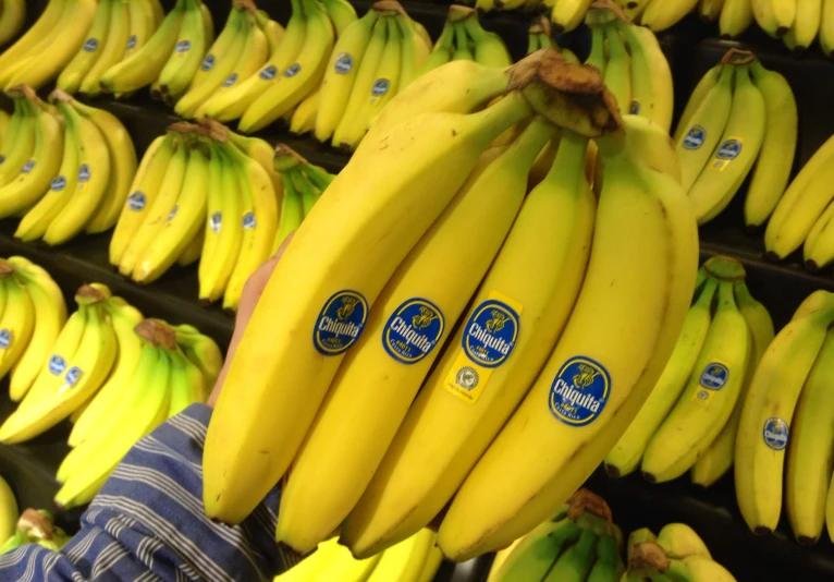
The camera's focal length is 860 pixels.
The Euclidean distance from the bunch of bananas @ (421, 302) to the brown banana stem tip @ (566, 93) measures 9.8cm.
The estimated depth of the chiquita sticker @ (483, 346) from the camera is 34.4cm.
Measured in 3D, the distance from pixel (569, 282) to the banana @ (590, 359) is 3.6cm.
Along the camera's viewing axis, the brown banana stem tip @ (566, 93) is 32.1cm out.
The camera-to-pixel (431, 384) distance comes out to 36.2cm.
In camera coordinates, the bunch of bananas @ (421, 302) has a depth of 34.6cm.
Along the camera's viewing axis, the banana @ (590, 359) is 33.5cm out.
